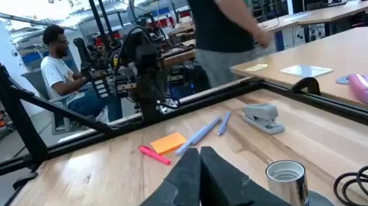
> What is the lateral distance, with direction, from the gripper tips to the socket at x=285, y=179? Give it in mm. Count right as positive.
+108
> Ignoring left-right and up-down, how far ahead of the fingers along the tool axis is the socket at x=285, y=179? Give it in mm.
128
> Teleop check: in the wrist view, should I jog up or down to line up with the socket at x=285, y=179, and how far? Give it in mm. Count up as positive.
-96
